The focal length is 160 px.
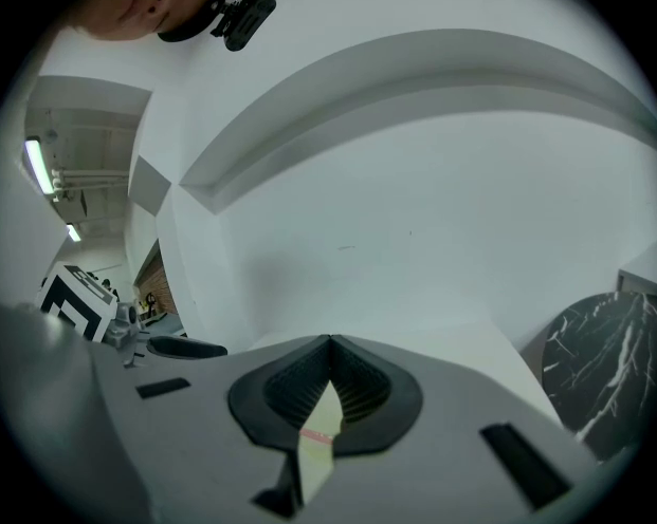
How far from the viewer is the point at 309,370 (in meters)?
0.082

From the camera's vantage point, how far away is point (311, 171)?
1.420 ft

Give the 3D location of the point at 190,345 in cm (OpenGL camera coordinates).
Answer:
(-16.2, -10.0, -14.1)

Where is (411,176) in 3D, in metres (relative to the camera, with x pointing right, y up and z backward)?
(0.203, 0.209, -0.340)

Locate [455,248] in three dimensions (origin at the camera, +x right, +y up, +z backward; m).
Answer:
(0.314, 0.032, -0.335)

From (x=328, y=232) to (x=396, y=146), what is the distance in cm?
29.6

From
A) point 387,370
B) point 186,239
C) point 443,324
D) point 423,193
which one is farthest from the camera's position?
point 186,239

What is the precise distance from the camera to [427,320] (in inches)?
15.53

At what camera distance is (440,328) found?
1.256 ft

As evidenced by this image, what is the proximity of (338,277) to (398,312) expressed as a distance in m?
0.202

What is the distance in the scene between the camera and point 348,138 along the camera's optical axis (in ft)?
1.217

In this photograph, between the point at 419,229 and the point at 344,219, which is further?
the point at 344,219

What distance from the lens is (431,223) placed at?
348 millimetres

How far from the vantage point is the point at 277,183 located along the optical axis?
48.4 centimetres

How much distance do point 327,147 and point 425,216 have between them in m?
0.326

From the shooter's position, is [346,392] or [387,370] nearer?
[387,370]

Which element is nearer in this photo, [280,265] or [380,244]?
[380,244]

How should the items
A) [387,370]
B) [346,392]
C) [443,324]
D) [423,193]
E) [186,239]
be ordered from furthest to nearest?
[186,239] → [443,324] → [423,193] → [346,392] → [387,370]

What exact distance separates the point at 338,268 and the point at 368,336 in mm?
235

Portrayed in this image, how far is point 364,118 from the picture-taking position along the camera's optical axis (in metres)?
0.340

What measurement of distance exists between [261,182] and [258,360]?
583mm

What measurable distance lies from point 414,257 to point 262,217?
501 mm

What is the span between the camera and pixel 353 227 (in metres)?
0.425
